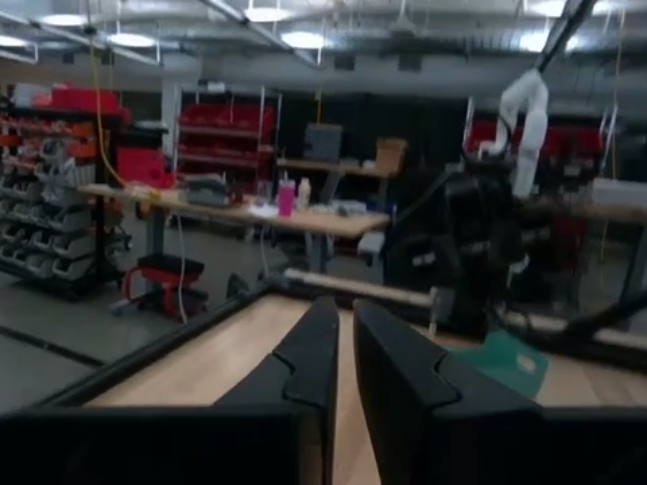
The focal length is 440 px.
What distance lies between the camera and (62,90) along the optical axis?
2.729m

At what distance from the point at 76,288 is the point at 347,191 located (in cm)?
266.8

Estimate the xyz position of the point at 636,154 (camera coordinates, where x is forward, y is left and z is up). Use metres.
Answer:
(4.443, -3.108, 0.876)

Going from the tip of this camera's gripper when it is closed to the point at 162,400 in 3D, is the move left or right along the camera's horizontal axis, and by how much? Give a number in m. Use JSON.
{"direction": "left", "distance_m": 0.178}

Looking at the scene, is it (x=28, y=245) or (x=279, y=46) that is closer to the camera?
(x=28, y=245)

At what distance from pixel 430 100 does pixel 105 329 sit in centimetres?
390.8

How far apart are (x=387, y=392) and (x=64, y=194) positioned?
10.572 feet

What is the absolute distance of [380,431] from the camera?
8.5 cm

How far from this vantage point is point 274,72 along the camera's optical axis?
5189 millimetres

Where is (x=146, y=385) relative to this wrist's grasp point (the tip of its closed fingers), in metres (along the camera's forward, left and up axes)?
(0.373, 0.207, -0.143)

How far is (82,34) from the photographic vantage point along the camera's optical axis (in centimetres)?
490.6

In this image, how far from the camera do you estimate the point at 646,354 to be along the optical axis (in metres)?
0.691

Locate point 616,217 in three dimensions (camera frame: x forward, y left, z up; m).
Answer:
(2.214, -1.452, 0.123)

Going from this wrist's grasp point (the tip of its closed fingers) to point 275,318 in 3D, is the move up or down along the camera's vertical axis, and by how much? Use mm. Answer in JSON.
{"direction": "down", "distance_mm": 107}

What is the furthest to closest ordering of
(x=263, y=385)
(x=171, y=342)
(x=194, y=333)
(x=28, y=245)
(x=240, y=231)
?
(x=240, y=231), (x=28, y=245), (x=194, y=333), (x=171, y=342), (x=263, y=385)

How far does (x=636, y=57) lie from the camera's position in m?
4.476

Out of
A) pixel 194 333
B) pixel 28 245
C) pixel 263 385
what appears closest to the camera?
pixel 263 385

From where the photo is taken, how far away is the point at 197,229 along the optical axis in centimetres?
497.3

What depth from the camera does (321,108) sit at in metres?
4.973

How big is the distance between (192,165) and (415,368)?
219.14 inches

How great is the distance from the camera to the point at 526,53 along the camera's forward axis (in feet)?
15.834

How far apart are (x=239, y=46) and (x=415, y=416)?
573.9 centimetres

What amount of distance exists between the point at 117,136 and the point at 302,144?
247.2 cm

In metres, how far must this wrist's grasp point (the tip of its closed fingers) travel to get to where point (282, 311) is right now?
0.666

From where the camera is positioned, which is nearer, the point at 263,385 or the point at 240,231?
the point at 263,385

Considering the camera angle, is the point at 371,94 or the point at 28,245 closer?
the point at 28,245

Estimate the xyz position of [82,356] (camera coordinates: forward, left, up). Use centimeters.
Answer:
(221.2, 126.2, -59.7)
